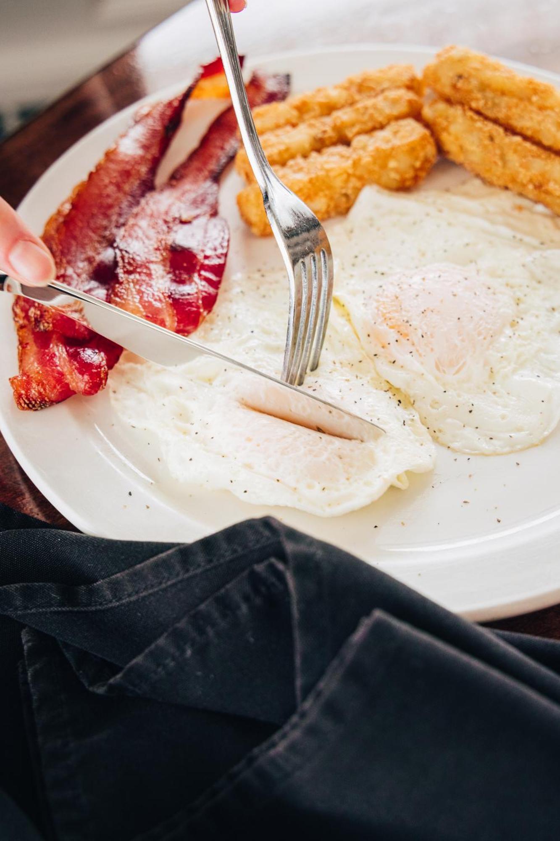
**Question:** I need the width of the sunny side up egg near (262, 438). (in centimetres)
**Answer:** 7.3

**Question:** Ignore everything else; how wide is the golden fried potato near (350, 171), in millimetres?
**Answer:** 21

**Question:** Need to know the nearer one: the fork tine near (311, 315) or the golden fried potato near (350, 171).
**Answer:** fork tine

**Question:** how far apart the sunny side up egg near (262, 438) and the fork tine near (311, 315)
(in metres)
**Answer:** 0.050

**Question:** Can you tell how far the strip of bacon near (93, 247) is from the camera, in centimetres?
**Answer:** 39.2

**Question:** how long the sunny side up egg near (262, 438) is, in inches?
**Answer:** 4.2

